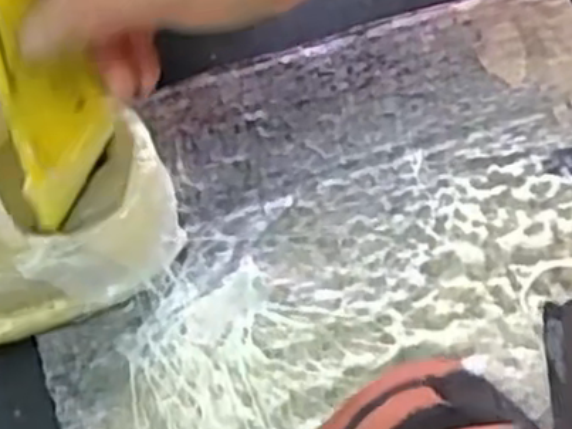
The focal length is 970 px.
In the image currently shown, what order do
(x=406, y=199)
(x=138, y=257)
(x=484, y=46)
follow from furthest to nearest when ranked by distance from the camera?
(x=484, y=46) > (x=406, y=199) > (x=138, y=257)

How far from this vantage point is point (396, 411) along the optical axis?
342mm

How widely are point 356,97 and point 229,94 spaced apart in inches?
2.25

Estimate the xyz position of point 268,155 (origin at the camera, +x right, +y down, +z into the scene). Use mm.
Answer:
(-7, -26, 420)

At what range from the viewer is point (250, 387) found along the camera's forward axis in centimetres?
36.5

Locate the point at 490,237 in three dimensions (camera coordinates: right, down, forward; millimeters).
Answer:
(82, 9, 393)

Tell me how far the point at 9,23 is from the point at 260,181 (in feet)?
0.454

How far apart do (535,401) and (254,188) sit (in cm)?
14.1

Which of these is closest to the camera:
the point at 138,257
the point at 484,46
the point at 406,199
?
the point at 138,257

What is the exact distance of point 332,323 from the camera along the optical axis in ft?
1.234

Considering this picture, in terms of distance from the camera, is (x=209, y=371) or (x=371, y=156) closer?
(x=209, y=371)

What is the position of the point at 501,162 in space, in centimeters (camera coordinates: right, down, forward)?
(9.1, -2.2, 41.4)

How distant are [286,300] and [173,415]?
0.203 feet

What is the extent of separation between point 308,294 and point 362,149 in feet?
0.244

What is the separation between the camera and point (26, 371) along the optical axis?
375mm

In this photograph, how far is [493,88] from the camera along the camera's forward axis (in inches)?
17.12

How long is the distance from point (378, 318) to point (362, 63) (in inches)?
5.01

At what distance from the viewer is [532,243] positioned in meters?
0.392

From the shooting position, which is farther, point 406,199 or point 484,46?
point 484,46

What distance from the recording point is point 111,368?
0.369 meters

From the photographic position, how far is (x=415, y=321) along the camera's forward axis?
37.6 centimetres

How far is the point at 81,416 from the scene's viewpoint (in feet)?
1.180

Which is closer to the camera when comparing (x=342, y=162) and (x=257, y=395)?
(x=257, y=395)
